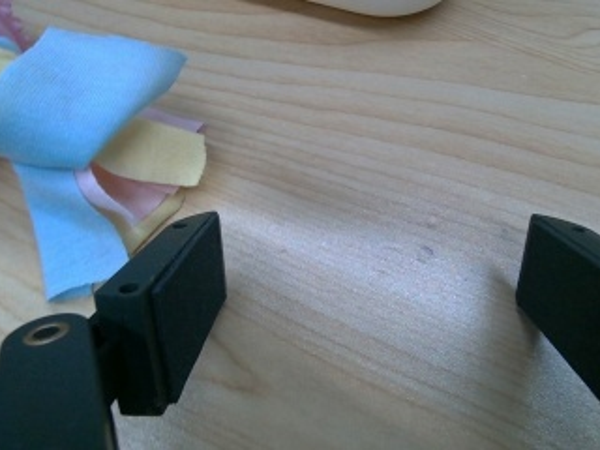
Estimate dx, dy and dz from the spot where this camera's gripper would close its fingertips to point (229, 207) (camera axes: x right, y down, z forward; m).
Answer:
(-0.038, -0.011, 0.005)

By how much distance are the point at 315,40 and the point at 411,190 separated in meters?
0.070

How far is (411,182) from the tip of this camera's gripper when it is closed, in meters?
0.023

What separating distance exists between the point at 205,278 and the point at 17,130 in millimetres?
54

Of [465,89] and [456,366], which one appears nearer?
[456,366]

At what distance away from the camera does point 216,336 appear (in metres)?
0.100

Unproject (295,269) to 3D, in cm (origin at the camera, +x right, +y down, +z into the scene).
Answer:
(-0.1, 1.1, 10.6)

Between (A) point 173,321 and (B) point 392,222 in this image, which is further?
(B) point 392,222

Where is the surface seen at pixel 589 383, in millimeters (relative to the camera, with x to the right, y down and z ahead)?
(50, 28, 66)

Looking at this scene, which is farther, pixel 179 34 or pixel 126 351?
pixel 179 34

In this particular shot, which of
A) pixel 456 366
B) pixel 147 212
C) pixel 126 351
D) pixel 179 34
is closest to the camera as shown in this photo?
pixel 126 351

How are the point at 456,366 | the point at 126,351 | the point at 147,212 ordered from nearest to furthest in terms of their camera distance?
the point at 126,351
the point at 456,366
the point at 147,212

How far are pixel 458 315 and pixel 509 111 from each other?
71 millimetres

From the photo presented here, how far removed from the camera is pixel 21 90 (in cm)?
9.3

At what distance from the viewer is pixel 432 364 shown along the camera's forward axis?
9.1 cm

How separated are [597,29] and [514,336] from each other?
125mm

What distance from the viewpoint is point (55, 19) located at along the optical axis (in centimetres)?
16.2

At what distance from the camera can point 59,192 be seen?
0.332 feet

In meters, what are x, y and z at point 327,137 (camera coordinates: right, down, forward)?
(0.009, -0.027, 0.125)

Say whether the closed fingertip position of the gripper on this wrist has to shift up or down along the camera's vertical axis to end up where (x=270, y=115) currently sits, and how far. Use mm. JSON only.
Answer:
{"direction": "up", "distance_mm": 41}

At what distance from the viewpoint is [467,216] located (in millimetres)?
108

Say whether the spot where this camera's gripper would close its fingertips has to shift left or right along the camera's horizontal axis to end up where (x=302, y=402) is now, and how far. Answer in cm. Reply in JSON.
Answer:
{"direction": "left", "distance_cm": 1.8}

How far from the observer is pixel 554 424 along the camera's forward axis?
0.083 metres

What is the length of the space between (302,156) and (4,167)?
90 millimetres

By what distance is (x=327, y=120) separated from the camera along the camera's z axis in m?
0.128

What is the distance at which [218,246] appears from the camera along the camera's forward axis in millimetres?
89
